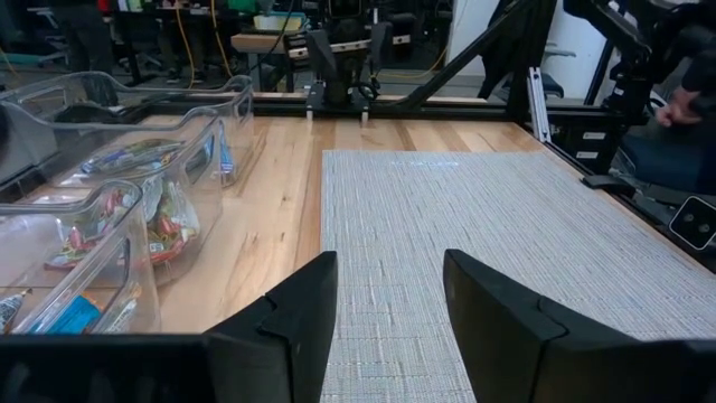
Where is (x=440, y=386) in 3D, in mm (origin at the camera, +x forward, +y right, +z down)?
(238, 52, 120)

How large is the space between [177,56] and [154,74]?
33.0 centimetres

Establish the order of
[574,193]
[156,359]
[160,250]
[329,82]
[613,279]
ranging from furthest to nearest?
[329,82] → [574,193] → [613,279] → [160,250] → [156,359]

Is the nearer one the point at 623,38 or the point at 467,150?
the point at 467,150

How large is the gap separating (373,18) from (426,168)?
22.4 cm

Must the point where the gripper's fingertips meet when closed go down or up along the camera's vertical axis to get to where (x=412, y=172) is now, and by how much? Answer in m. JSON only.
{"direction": "up", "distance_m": 0.064}

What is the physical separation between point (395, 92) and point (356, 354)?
2.061ft

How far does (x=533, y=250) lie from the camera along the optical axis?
0.37 meters

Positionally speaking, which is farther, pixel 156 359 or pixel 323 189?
pixel 323 189

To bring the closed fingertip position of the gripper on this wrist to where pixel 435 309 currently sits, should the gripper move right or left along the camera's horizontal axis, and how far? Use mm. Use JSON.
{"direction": "right", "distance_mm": 51}

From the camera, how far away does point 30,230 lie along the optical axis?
0.26 m

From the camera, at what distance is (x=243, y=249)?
1.153ft

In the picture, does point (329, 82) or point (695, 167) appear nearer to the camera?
point (329, 82)

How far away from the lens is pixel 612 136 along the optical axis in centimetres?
76.1

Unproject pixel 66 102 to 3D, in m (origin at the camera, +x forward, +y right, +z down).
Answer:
(0.512, -0.421, -0.147)

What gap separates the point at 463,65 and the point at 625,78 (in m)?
0.35

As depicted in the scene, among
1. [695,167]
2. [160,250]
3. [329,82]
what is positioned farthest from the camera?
[695,167]

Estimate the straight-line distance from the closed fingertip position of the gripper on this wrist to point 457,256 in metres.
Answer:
0.02

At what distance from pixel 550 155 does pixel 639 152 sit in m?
1.33

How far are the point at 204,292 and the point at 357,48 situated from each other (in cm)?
38.7

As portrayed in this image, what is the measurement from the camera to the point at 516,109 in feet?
2.39

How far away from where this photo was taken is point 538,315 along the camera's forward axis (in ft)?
0.22

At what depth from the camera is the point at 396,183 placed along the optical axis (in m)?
0.48

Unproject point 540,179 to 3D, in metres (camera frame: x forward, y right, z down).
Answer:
(0.512, 0.256, -0.036)

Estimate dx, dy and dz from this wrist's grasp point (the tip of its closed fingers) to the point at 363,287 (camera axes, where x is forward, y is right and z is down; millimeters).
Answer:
(203, -8, 52)

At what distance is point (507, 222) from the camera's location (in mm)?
411

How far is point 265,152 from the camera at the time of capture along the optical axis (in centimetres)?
55.7
